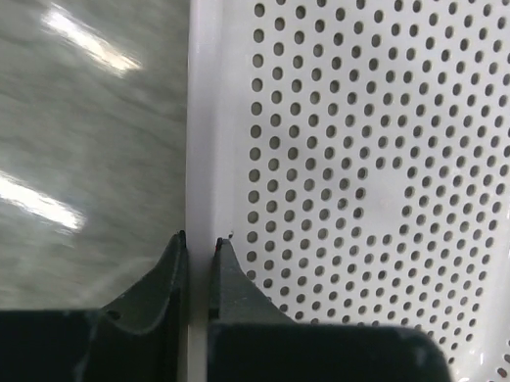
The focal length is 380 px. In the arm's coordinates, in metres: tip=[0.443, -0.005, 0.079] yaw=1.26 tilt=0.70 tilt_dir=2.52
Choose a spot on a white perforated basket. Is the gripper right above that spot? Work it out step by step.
White perforated basket: at (363, 128)
Spot straight below the gripper: (182, 206)
Error right in the image ≈ 0.099 m
Error up in the image ≈ 0.043 m
Image right, in the arm's axes = (cos(yaw), sin(yaw)) = (cos(1.26), sin(1.26)) = (0.306, 0.952)
Image up, in the arm's axes = (-sin(yaw), cos(yaw)) = (-0.952, 0.306)
Move = error right * image right + error up * image up = 0.099 * (0.306, 0.952) + 0.043 * (-0.952, 0.306) = (-0.011, 0.107) m
New position = tip + move = (0.443, -0.005) + (-0.011, 0.107) = (0.432, 0.102) m
Length of the move = sqrt((-0.011)^2 + 0.107^2) = 0.108 m
Lined up (within 0.02 m)? 0.108 >= 0.02, so no
